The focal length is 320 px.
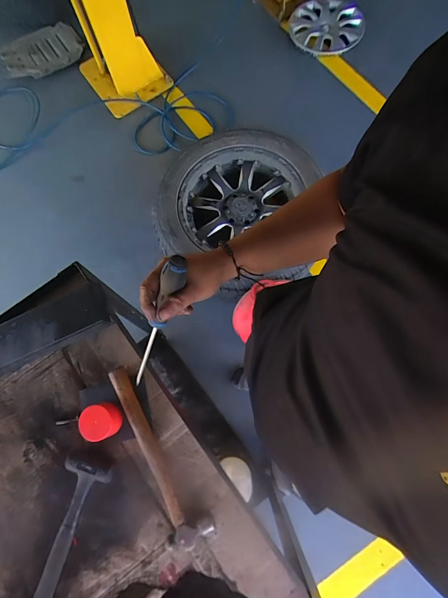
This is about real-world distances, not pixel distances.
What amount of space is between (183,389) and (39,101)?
190.1 centimetres

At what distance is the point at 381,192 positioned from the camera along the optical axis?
0.775 feet

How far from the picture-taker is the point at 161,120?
167.4 cm

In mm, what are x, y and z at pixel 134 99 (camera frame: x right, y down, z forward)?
(-493, -1093, 1750)

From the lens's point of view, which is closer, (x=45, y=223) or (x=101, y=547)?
(x=101, y=547)

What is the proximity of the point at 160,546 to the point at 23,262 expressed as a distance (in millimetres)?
1783

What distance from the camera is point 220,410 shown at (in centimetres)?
134.1

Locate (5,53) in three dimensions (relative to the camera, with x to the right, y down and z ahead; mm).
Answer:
(-1282, -1440, 1858)

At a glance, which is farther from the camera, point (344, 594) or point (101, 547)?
point (344, 594)

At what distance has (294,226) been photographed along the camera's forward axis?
44.5 cm

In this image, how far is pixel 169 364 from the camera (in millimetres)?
1340

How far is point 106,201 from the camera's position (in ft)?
6.238

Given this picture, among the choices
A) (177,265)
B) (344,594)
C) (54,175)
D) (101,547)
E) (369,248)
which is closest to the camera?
(369,248)

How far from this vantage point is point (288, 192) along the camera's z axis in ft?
4.668

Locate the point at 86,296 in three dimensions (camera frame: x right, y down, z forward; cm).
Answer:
(-26.5, -0.5, 60.4)

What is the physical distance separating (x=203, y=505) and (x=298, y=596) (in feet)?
0.677

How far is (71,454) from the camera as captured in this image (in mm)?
589

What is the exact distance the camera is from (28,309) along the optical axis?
620mm

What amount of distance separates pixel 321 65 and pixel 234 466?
7.015 feet

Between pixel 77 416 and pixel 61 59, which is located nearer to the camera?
pixel 77 416

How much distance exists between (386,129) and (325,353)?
184 millimetres

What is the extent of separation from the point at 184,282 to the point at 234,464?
0.972 metres

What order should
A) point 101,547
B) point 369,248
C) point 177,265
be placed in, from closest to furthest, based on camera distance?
point 369,248 → point 177,265 → point 101,547
